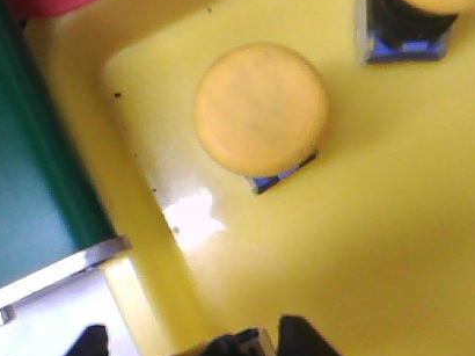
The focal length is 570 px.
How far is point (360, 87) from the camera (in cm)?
23.1
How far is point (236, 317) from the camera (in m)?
0.236
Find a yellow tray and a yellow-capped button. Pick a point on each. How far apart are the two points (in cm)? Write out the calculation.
Yellow tray: at (414, 241), depth ≈ 22.8 cm
Yellow-capped button: at (261, 99), depth ≈ 16.3 cm
Difference across the image ≈ 8.1 cm
Depth difference = 22.8 − 16.3 = 6.5 cm
Total distance = √(difference across the image² + depth difference²) = √(8.1² + 6.5²) = 10.4 cm
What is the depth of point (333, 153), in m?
0.232
